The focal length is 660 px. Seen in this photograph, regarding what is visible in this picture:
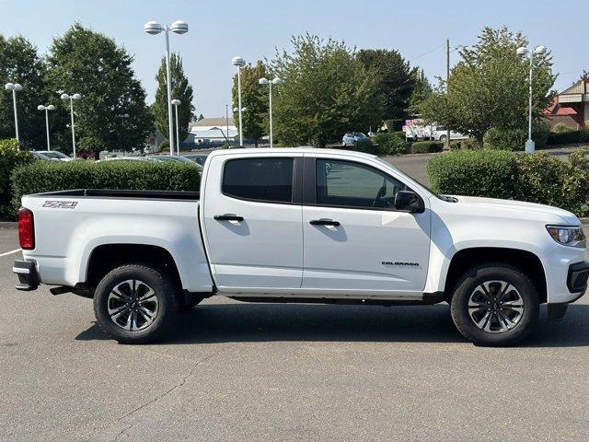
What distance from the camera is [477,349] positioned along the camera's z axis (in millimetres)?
6113

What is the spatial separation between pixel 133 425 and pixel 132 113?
2006 inches

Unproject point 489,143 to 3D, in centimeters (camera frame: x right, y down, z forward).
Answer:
(1346, -538, 4578)

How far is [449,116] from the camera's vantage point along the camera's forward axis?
44.8m

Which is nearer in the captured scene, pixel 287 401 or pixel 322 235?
pixel 287 401

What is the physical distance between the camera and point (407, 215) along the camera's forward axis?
6039mm

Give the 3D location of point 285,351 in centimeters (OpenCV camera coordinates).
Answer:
(-8, 121, 614)

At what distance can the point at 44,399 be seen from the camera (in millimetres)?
4977

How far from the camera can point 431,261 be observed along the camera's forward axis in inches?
238

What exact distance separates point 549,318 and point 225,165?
3342 millimetres

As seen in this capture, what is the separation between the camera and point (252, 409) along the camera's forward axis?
4.72 meters

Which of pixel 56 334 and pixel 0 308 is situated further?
pixel 0 308

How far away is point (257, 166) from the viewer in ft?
20.9

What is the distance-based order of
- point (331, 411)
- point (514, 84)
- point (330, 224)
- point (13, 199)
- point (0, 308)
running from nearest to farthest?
point (331, 411), point (330, 224), point (0, 308), point (13, 199), point (514, 84)

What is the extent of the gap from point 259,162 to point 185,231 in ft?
3.16

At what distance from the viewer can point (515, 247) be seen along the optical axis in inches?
235

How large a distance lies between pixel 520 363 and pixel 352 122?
4096 centimetres

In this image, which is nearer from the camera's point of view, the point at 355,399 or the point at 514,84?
the point at 355,399

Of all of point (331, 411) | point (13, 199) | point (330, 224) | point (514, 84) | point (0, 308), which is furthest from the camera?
point (514, 84)

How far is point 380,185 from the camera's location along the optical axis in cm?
623

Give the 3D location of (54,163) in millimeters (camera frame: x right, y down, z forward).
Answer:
(-5651, -1356, 15609)

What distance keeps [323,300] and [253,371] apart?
106 centimetres

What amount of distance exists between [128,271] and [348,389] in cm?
247
